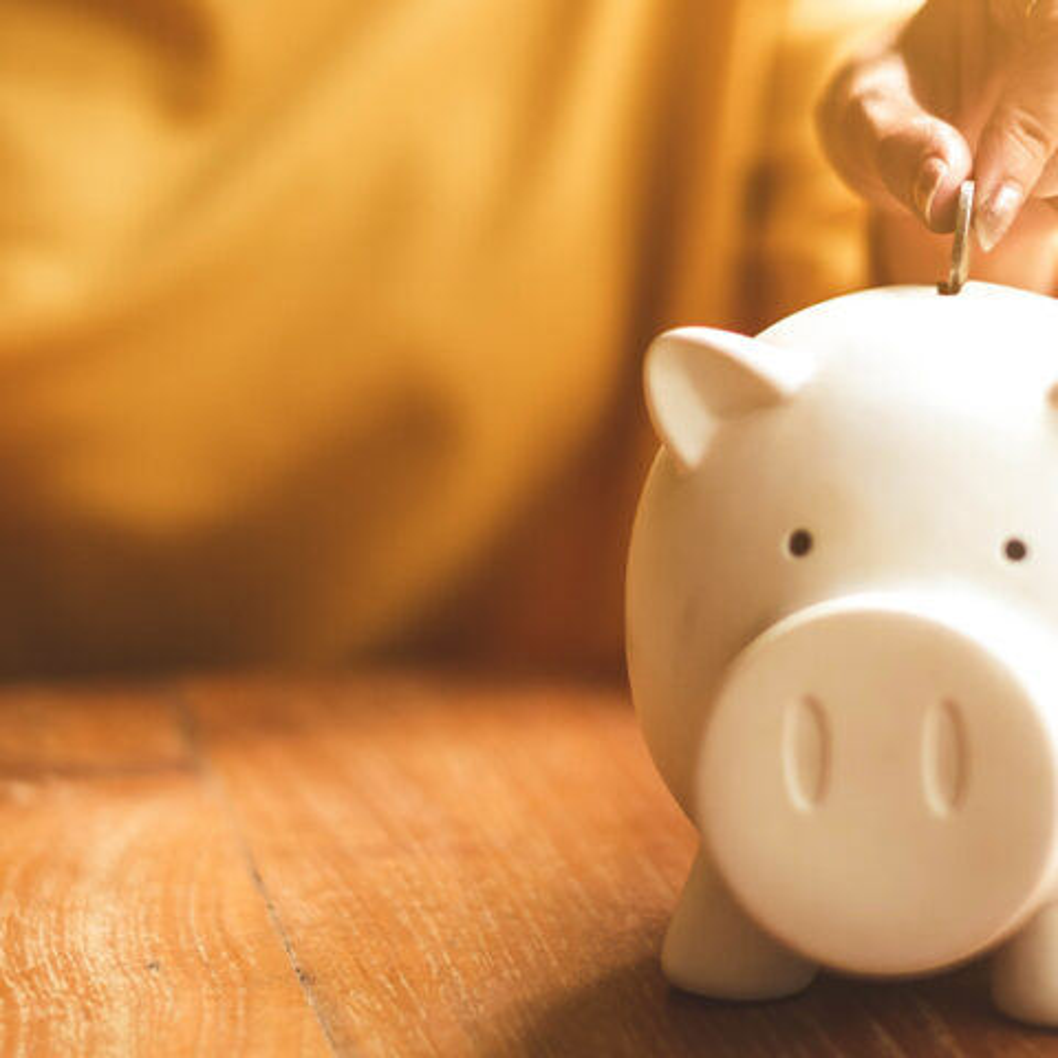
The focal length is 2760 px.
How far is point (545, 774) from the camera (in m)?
0.630
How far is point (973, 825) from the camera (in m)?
0.424
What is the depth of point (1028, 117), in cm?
48.4
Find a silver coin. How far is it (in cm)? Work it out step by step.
Pixel: (962, 239)
Edges: (953, 292), (968, 181)
Span in pixels = sqrt((968 - 953)**2 + (292 - 181)**2) = 112 px
True span ~ 1.9 cm
Depth = focal length * true span / span in pixels = 2760 * 1.9 / 112 = 46.8 cm
